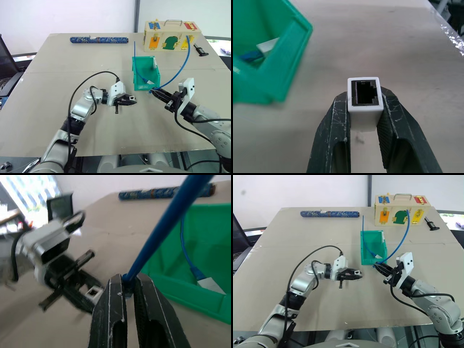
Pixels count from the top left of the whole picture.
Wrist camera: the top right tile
Prompt: Give me the depth of the surface at (x=352, y=71). Answer in millimeters. Roughly is fine. Spell it out.
Response: one hundred sixty-four millimetres

Prompt: Give me the depth of the surface at (x=448, y=83). Answer in millimeters. Roughly is fine. Spell it out.
Response: one hundred fifty-six millimetres

Prompt: Give me the depth of the surface at (x=396, y=115). Answer in millimeters. Roughly is fine. Spell it out.
Response: sixty-six millimetres

Prompt: Give me the depth of the surface at (x=290, y=101). Answer in millimeters. Roughly is fine. Spell it out.
Response: one hundred thirty-six millimetres

Prompt: Give me the depth of the surface at (x=305, y=111). Answer in millimeters. Roughly is fine. Spell it out.
Response: one hundred twenty-nine millimetres

Prompt: Give me the depth of the surface at (x=395, y=128). Answer in millimeters. Roughly is fine. Spell it out.
Response: sixty millimetres

